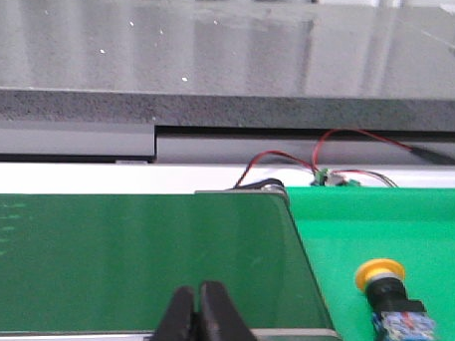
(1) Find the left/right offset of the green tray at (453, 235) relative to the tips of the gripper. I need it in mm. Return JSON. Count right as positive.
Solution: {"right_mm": 243}
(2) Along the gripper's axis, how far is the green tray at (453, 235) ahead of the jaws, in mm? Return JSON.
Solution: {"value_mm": 333}
